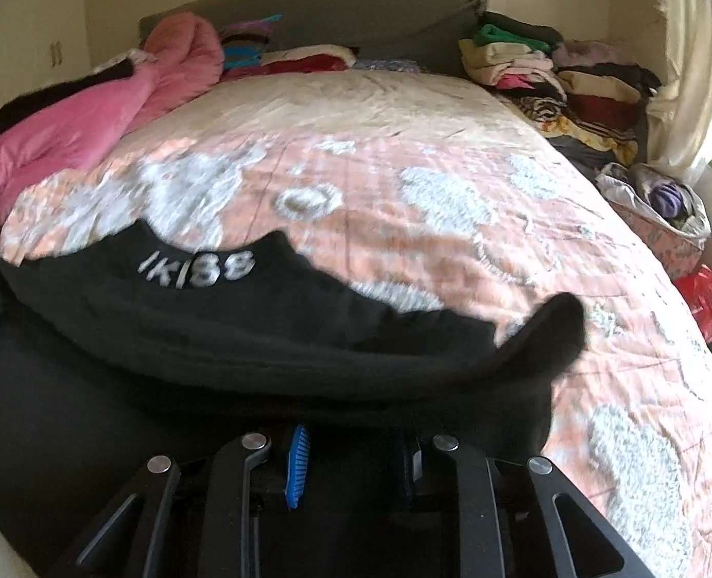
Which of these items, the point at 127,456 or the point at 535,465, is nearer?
the point at 535,465

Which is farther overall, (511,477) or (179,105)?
(179,105)

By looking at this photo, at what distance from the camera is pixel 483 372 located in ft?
0.346

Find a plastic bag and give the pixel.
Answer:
(662,197)

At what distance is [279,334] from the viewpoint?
157mm

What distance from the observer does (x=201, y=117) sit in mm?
604

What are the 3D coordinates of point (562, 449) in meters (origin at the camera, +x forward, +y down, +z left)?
(0.119, 0.079, -0.105)

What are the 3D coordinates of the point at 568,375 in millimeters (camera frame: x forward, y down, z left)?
(150, 49, -125)

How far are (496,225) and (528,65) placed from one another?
4.065 feet

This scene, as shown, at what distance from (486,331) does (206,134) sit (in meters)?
0.560

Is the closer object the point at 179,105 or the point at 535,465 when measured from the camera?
the point at 535,465

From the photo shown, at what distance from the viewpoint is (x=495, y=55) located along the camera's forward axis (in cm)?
95.4

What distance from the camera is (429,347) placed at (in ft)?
0.480

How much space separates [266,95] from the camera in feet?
2.435

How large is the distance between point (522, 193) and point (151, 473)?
39.1 cm

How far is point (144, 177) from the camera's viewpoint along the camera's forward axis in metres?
0.324

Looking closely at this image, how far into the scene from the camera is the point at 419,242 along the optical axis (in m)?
0.230

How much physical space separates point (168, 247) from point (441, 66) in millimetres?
1717
